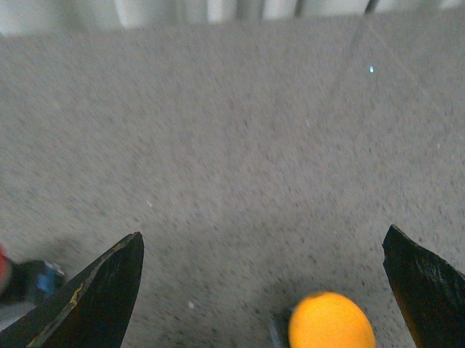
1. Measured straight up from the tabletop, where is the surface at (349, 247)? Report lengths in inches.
0.0in
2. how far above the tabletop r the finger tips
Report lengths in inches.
4.6in
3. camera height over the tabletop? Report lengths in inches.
8.3in
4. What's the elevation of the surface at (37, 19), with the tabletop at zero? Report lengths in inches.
0.8in
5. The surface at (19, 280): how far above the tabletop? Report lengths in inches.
1.5in
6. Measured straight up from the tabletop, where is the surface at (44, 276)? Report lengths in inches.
1.4in
